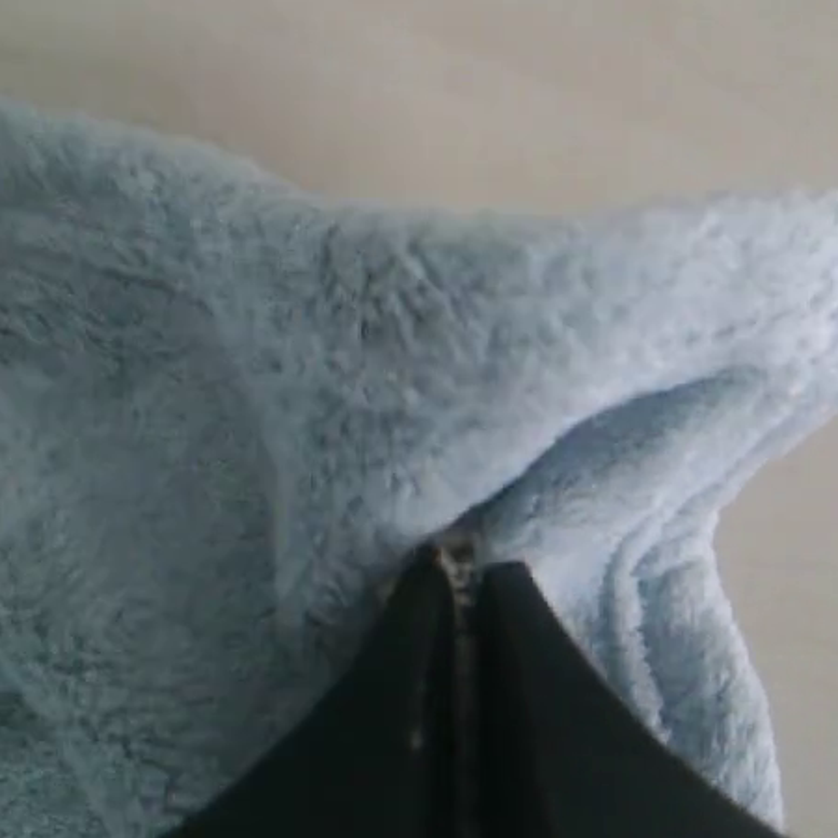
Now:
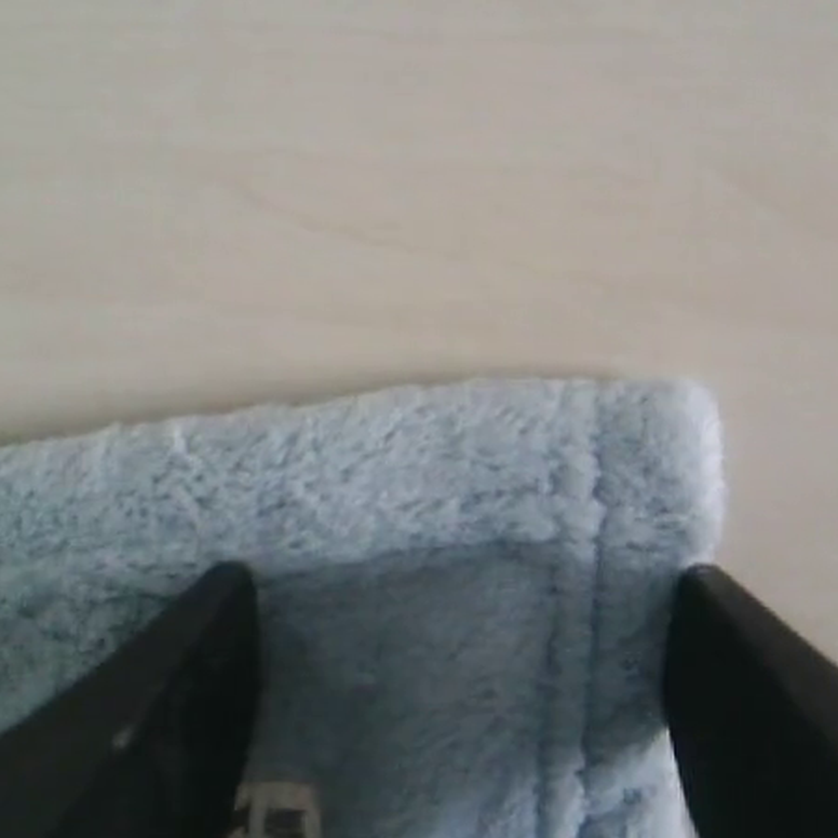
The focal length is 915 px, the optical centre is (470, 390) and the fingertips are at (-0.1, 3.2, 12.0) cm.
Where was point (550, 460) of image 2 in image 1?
[820, 282]
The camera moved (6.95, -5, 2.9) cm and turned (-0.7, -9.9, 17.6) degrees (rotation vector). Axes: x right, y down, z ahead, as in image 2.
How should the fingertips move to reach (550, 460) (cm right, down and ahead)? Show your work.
Same point in image 1: (820, 282)
Lens distortion: small
Corrected for the turn = (820, 282) rotated by (0.7, 9.9, -17.6) degrees = (957, 126)
Disparity in x = 957 − 550 = 407 px
Pixels from centre = 957 − 470 = 487 px
Depth = (focal length × move right − pixels from centre × move ahead) ÷ disparity = (915 × 6.95 − 487 × 2.9) ÷ 407 = (6359.25 − 1412.3) ÷ 407 = 4946.95 ÷ 407 = 12.2 cm
Right of the camera = (x − centre x) × depth ÷ focal length = (550 − 470) × 12.2 ÷ 915 = 1.1 cm
Down from the camera = (y − centre y) × depth ÷ focal length = (460 − 390) × 12.2 ÷ 915 = 0.9 cm
From the fingertips = (right, down, depth) − fingertips = (1.1, 0.9, 12.2) − (-0.1, 3.2, 12.0) = (1.2, -2.3, 0.2) cm
Between the fingers? no
